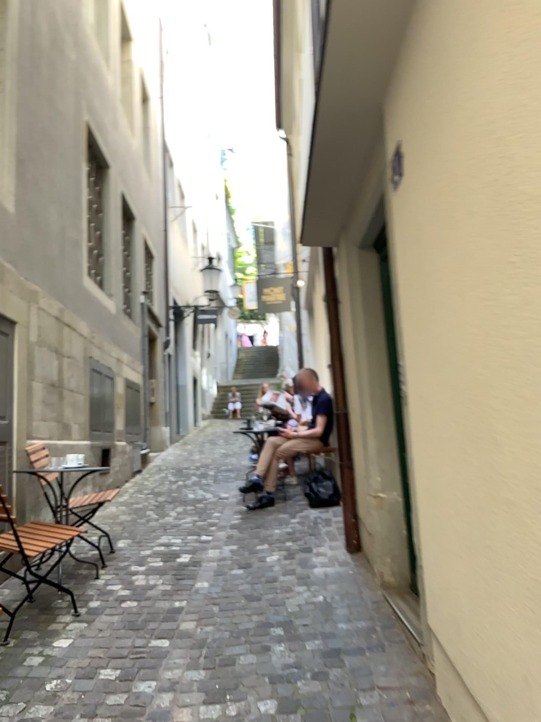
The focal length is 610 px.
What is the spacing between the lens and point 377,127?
2742 millimetres

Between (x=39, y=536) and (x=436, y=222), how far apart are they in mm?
2622

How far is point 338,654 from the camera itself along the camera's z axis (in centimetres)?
274

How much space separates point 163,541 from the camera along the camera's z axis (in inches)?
191

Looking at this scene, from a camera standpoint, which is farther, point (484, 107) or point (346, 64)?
point (346, 64)

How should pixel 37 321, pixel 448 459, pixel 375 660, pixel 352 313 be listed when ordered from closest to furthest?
1. pixel 448 459
2. pixel 375 660
3. pixel 352 313
4. pixel 37 321

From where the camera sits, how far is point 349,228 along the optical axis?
411cm

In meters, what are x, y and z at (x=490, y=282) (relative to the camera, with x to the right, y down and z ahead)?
(0.54, -0.19, 1.49)

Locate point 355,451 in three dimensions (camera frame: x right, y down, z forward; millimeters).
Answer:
(540, 597, 3932)

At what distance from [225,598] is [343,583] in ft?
2.35

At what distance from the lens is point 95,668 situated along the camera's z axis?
9.00 ft

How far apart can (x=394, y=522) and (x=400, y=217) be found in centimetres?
179

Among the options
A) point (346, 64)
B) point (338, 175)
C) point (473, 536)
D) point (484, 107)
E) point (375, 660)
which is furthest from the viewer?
point (338, 175)

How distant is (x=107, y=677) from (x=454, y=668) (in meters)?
1.51

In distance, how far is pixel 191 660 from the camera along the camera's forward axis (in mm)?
2789

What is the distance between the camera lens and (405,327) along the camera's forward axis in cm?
247

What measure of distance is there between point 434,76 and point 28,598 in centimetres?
340

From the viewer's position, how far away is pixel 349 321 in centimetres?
402

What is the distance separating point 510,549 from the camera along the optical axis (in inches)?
57.2

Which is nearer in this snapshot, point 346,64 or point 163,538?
point 346,64

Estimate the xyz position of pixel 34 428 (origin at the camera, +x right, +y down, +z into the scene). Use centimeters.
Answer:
(-182, 53, 465)

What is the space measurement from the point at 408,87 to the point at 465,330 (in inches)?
40.7

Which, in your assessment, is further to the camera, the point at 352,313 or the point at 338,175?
the point at 352,313
